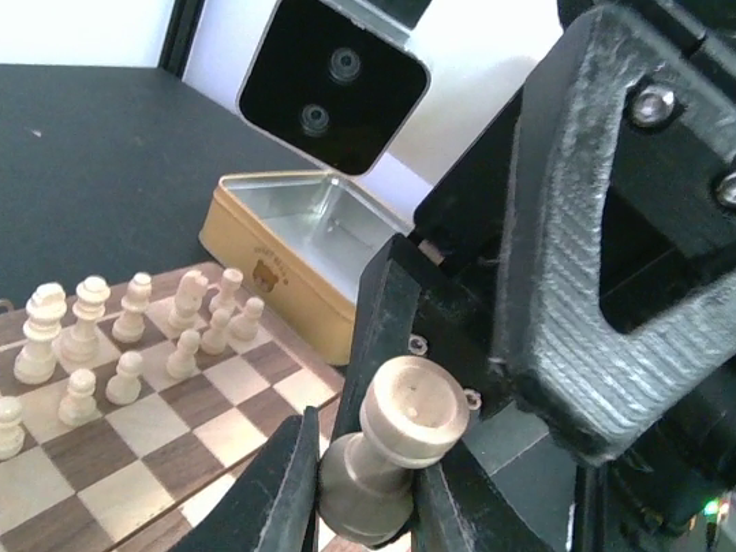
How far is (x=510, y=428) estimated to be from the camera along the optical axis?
4.94 inches

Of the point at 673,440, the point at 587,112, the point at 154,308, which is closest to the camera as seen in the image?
the point at 587,112

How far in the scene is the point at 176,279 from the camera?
0.370 m

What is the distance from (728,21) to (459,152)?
0.570 m

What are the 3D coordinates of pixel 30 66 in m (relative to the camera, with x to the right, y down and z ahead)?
(-0.388, -0.241, 0.598)

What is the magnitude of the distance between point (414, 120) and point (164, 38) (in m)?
0.406

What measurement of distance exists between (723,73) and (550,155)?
0.056m

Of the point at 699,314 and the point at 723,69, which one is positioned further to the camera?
the point at 723,69

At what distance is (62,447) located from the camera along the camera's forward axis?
240 mm

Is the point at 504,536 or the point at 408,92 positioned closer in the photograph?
the point at 504,536

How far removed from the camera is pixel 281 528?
6.0cm

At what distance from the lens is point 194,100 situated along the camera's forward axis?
735 mm

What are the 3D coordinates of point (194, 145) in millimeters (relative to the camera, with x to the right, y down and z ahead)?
(-201, -152, 615)

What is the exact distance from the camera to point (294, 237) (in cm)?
54.6

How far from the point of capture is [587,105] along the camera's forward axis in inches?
3.42

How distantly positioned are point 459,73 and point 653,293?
0.624 m

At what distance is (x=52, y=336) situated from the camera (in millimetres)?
249

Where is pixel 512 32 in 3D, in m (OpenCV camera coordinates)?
(0.175, -0.295, 0.637)

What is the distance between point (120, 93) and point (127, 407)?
0.504 meters

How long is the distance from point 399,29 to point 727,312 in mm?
97

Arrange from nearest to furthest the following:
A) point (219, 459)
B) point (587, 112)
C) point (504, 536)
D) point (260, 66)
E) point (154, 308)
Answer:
point (504, 536) < point (587, 112) < point (260, 66) < point (219, 459) < point (154, 308)

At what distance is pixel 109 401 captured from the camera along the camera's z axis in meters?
0.270

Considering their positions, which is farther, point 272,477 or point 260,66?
point 260,66
